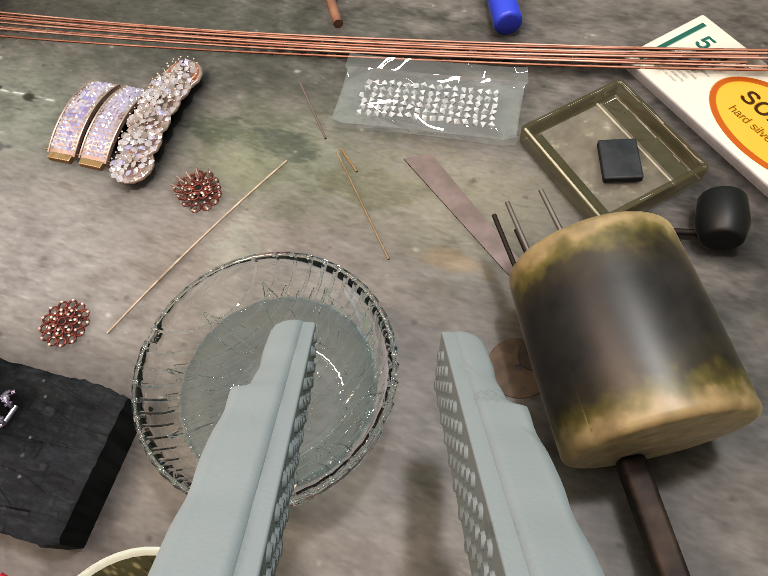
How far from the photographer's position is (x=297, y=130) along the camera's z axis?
31.4 cm

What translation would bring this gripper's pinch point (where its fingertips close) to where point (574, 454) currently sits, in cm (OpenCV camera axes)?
(6.1, 3.3, 2.4)

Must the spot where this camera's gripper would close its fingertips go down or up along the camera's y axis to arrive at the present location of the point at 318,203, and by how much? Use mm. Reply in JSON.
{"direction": "up", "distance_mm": 58}

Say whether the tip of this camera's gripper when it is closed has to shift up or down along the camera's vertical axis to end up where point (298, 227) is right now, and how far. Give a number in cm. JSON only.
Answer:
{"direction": "up", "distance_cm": 4.6}

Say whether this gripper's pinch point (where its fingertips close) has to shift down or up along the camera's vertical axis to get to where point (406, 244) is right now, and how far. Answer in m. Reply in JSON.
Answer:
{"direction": "up", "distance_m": 0.037}

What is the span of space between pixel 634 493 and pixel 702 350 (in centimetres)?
5.4

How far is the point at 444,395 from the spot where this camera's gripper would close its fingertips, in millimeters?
25

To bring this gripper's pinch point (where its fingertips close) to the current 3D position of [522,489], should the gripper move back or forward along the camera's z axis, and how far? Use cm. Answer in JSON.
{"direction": "back", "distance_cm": 6.5}

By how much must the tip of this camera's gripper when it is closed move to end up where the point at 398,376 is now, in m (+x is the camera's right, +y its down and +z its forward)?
(0.008, 0.018, 0.082)

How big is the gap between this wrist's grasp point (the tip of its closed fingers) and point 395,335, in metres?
0.091

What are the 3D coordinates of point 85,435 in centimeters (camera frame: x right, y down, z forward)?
(-11.1, 5.5, 23.2)

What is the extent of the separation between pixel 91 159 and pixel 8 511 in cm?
17.3

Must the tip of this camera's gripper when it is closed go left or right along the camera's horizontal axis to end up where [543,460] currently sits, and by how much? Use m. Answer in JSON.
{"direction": "right", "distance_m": 0.030}

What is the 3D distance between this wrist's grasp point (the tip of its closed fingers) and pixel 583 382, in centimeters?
6.6

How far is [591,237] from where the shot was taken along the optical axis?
0.657 ft

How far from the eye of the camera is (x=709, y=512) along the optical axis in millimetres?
215

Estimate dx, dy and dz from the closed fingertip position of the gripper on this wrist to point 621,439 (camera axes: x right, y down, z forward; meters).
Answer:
(0.071, 0.026, 0.014)

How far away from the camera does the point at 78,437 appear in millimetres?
232

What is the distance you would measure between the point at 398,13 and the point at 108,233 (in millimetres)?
194

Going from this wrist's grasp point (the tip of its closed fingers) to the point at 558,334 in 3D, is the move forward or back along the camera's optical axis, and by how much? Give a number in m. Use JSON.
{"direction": "forward", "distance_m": 0.030}
